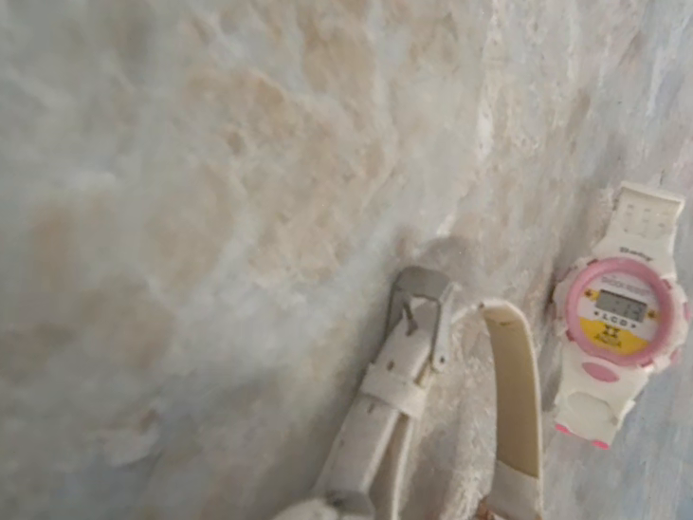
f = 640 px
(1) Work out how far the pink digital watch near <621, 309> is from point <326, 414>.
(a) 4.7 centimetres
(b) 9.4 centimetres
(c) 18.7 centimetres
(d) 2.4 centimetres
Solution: b
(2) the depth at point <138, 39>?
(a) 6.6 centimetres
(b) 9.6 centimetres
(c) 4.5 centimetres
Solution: a
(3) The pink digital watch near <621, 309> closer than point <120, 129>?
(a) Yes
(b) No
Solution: b
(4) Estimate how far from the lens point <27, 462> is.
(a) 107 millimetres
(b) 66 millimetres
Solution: b
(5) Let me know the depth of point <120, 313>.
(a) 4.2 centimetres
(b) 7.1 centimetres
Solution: b
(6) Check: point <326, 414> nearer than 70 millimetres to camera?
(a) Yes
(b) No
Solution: b
